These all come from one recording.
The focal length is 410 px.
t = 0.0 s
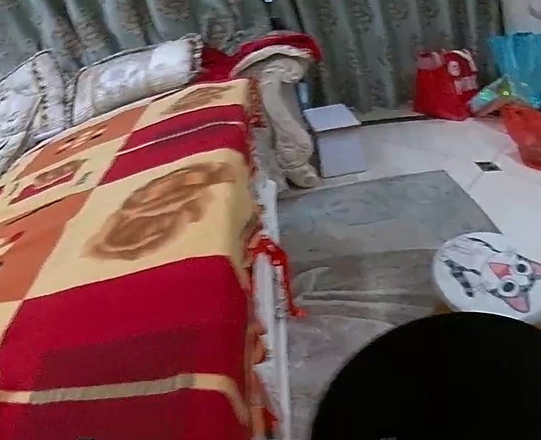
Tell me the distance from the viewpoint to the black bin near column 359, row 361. 0.249 metres
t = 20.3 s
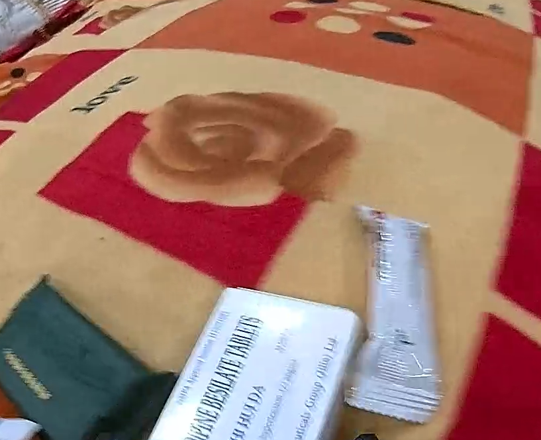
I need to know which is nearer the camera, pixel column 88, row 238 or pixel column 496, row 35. Pixel column 88, row 238
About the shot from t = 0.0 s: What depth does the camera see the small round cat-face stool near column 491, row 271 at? 0.718 metres
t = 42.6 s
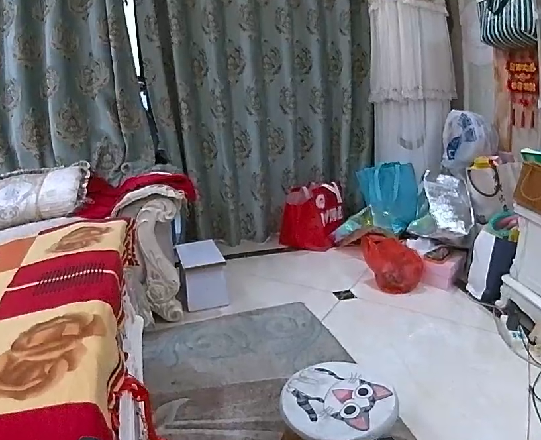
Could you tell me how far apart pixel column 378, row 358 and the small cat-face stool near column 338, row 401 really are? 0.481 metres
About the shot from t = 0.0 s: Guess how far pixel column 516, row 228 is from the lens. 1.091 metres
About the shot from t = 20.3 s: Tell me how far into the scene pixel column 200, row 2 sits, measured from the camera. 0.441 metres
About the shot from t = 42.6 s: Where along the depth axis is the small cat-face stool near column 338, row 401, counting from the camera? 0.815 metres
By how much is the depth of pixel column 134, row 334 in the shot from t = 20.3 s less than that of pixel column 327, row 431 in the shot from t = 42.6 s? 0.594 metres
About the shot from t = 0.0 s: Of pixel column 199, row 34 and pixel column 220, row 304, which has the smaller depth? Pixel column 220, row 304
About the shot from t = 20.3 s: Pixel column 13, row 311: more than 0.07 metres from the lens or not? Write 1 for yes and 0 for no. 1
